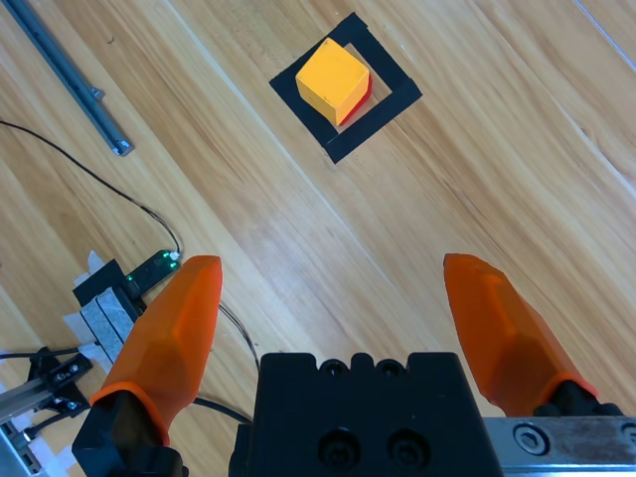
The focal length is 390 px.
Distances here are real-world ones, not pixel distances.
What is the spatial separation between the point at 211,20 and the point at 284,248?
9.20 inches

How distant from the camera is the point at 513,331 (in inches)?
4.02

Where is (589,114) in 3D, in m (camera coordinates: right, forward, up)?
(0.242, 0.343, 0.117)

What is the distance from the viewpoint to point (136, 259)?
384 mm

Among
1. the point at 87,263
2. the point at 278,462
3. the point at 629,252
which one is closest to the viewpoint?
the point at 278,462

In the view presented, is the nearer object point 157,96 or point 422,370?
point 422,370

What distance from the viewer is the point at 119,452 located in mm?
75

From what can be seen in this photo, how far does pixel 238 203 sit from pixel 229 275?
0.231ft

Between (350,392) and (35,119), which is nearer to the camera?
(350,392)

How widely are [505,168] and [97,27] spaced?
419 millimetres

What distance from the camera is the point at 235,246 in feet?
1.230

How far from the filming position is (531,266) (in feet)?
1.145

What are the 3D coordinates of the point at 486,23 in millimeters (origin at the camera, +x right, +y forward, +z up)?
(154, 351, 203)

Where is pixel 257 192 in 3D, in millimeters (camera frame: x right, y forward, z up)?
(-57, 372, 52)

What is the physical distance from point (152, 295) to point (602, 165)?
0.434 metres

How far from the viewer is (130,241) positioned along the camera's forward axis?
384 millimetres

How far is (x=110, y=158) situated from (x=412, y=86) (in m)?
0.302

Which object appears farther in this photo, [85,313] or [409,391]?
[85,313]

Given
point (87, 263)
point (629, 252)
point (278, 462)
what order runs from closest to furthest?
point (278, 462) → point (629, 252) → point (87, 263)

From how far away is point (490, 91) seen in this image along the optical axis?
0.351 m

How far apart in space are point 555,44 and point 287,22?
9.63 inches

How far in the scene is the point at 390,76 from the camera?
0.360m

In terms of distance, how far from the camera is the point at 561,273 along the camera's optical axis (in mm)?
346
